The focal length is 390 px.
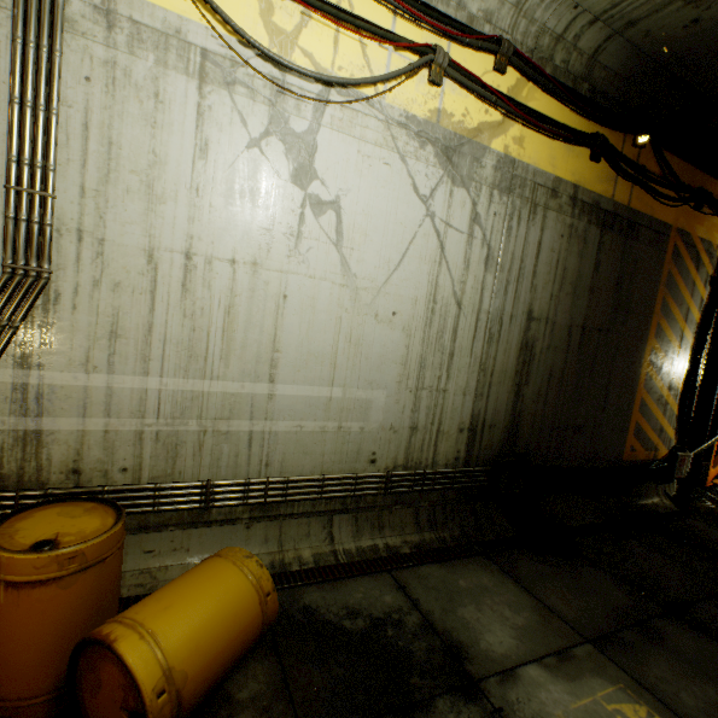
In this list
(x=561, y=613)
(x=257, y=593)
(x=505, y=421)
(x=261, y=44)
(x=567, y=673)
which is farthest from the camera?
(x=505, y=421)

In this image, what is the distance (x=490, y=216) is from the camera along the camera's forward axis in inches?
208

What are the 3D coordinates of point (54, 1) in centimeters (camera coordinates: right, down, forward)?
(-244, -286, 314)

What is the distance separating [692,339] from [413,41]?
7.73 meters

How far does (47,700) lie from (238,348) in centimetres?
295

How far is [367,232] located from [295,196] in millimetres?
920

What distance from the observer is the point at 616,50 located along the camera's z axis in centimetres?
548

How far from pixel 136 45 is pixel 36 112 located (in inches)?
40.8

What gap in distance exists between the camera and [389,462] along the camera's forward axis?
5152 millimetres

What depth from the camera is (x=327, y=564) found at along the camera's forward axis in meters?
4.51

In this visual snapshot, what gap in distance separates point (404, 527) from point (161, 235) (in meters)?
4.60

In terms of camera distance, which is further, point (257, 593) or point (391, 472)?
point (391, 472)

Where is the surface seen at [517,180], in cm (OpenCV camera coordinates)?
(219, -247, 540)

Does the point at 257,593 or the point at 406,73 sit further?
the point at 406,73

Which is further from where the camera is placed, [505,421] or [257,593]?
[505,421]

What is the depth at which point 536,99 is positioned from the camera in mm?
5344

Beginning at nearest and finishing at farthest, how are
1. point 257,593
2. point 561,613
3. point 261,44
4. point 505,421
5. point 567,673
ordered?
point 257,593 < point 567,673 < point 261,44 < point 561,613 < point 505,421

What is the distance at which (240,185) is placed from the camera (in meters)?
3.93

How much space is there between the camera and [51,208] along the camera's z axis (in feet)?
10.8

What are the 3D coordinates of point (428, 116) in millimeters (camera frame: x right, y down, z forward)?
(844, -2916, 4699)

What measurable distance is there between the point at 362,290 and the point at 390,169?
144cm

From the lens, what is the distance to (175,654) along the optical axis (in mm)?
2363

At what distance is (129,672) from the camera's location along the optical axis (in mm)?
2176
